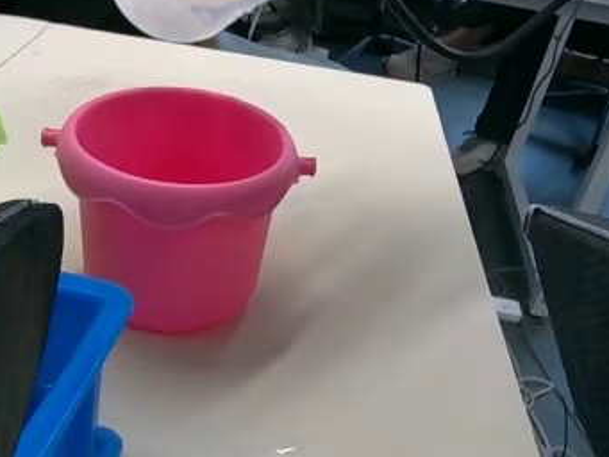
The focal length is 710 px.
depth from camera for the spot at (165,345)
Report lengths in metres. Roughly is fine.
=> 0.35 m
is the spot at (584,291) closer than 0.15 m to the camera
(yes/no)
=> yes
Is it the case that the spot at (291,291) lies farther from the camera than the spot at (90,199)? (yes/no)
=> yes
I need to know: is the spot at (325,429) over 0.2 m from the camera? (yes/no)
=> yes
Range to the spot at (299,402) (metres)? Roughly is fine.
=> 0.34 m
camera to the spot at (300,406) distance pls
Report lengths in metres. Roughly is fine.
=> 0.34 m
